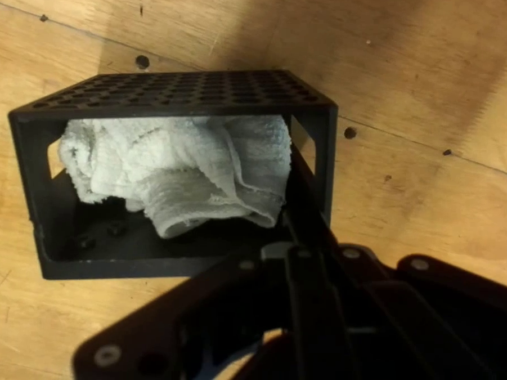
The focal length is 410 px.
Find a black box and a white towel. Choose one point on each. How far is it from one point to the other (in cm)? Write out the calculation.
Black box: at (98, 241), depth ≈ 20.2 cm
White towel: at (196, 169), depth ≈ 21.4 cm
Offset in the image plane ≈ 5.9 cm
Depth offset = 21.4 − 20.2 = 1.2 cm
Total distance = √(offset in the image plane² + depth offset²) = √(5.9² + 1.2²) = 6.0 cm
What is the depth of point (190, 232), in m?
0.207
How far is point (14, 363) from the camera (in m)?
0.379
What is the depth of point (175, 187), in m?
0.208
